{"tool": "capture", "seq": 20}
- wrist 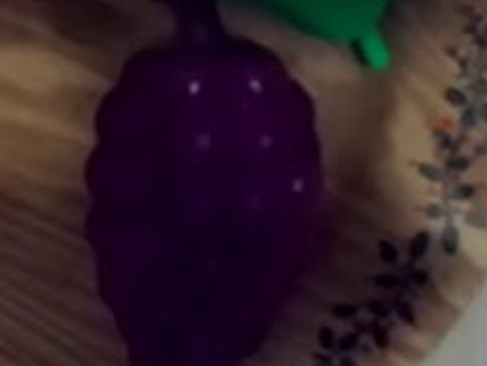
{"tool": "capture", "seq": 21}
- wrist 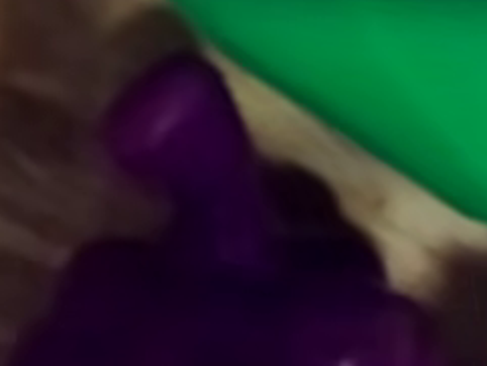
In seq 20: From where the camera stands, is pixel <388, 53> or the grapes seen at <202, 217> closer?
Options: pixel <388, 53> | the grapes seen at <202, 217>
the grapes seen at <202, 217>
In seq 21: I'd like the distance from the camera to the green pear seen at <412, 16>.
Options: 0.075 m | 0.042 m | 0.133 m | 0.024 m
0.075 m
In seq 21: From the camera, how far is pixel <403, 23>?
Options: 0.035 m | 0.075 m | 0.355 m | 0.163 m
0.075 m
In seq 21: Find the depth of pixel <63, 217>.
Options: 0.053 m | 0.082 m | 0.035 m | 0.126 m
0.126 m
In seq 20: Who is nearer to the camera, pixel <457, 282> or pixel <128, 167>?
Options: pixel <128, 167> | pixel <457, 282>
pixel <128, 167>
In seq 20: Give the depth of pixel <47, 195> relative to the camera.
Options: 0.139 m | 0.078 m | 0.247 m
0.247 m
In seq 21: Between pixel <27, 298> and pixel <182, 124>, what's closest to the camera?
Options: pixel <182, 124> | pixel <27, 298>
pixel <182, 124>
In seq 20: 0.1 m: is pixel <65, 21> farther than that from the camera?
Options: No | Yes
Yes
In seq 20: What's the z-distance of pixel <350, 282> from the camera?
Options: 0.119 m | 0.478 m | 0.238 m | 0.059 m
0.238 m
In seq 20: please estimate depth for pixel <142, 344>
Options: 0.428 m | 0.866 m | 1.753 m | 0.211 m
0.211 m
